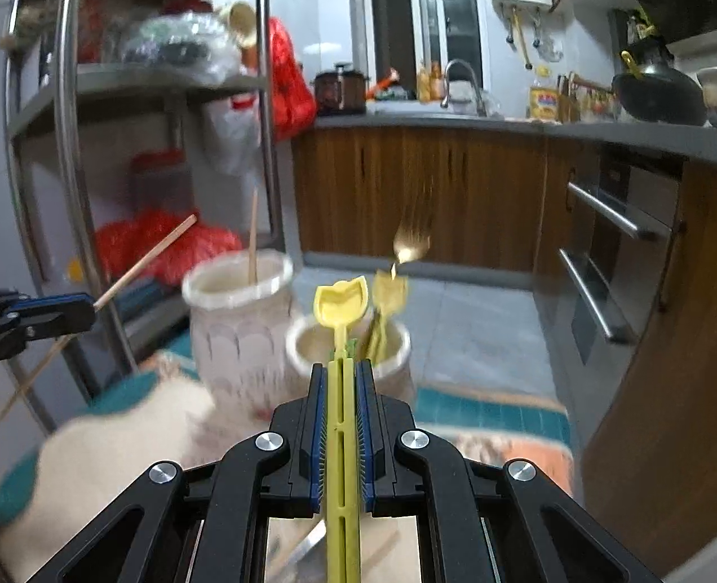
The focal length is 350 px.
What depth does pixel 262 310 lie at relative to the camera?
21.5 centimetres

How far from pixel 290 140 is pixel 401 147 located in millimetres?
550

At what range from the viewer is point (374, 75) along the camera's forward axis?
6.276 ft

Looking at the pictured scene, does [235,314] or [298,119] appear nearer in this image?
[235,314]

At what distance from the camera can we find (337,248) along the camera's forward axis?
5.826ft

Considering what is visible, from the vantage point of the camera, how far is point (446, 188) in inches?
57.74

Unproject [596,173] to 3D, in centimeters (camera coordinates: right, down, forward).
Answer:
(62.3, -30.4, 71.3)

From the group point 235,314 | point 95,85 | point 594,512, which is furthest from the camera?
point 594,512

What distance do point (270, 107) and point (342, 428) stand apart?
2.834ft

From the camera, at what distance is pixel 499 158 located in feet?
4.379

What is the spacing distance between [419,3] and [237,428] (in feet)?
7.827

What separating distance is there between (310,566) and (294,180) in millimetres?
1705

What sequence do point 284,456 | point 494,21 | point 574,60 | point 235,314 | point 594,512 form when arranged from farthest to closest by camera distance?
point 494,21, point 574,60, point 594,512, point 235,314, point 284,456

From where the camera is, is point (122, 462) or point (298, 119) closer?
point (122, 462)

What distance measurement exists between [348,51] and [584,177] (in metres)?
1.523

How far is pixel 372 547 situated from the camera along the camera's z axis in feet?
0.579

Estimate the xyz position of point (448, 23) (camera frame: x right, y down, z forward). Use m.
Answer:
(0.578, -1.643, 1.617)

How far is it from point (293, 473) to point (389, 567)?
0.159 meters

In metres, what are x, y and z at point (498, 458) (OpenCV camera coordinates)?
(0.109, 0.128, 0.231)

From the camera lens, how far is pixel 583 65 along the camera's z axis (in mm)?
1210

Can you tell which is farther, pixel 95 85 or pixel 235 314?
pixel 95 85

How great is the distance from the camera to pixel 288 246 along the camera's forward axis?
1743 mm

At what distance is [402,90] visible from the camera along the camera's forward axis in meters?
1.861
